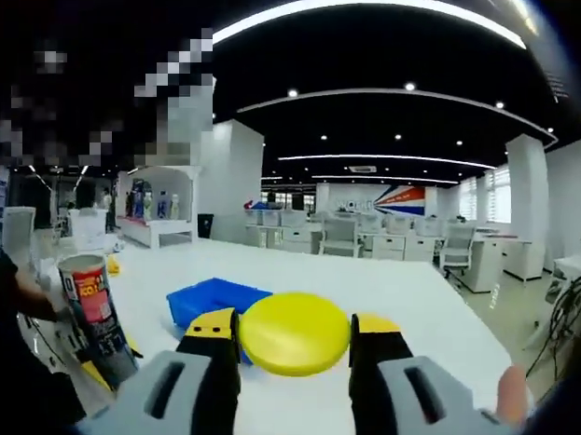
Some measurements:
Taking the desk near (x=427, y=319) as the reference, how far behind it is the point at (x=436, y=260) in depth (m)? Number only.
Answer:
1.607
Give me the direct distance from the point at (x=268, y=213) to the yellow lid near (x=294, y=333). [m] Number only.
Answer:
2.816
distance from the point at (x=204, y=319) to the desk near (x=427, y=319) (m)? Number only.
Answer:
0.528
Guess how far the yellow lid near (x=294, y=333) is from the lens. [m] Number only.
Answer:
0.084
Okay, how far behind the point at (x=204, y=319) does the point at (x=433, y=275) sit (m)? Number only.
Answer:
0.599
